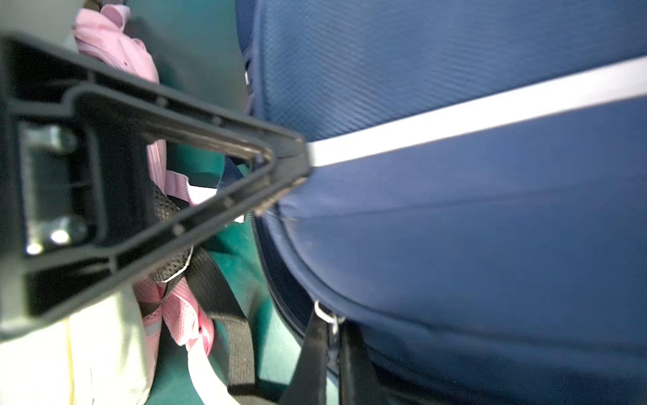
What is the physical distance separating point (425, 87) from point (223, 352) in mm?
239

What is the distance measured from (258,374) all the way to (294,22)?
0.228m

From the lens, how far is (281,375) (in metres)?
0.181

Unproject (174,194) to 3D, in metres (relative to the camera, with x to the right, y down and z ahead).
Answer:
(-0.154, -0.001, 0.235)

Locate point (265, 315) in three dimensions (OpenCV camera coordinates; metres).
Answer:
(-0.048, 0.094, 0.192)

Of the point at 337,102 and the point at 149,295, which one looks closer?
the point at 337,102

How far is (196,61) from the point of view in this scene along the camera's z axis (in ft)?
0.846

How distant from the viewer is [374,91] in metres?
0.071

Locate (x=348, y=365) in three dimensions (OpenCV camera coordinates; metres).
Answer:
(0.008, 0.047, 0.068)

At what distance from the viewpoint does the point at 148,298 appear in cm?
19.5

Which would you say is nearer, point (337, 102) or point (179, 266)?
point (337, 102)

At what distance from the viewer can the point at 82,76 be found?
0.199ft

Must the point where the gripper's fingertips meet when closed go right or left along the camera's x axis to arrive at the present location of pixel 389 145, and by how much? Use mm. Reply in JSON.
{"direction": "right", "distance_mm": 20}

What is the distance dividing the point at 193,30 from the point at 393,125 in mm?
305

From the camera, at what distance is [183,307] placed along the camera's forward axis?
0.663ft

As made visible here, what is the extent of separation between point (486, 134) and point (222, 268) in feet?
0.730

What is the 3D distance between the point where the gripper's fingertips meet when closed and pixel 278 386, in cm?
12.9

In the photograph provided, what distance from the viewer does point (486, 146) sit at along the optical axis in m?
0.061

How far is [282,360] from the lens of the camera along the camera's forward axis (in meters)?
0.182

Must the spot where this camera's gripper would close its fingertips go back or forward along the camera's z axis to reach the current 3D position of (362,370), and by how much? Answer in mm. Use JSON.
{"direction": "back", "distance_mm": 30}

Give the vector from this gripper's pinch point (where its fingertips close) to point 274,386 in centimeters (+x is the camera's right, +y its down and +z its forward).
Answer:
(-3.9, 9.2, 8.6)

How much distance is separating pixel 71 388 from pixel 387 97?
28.3 cm

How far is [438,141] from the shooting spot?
2.54 inches

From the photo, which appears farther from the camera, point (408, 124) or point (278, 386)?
point (278, 386)

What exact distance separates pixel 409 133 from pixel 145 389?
0.240m
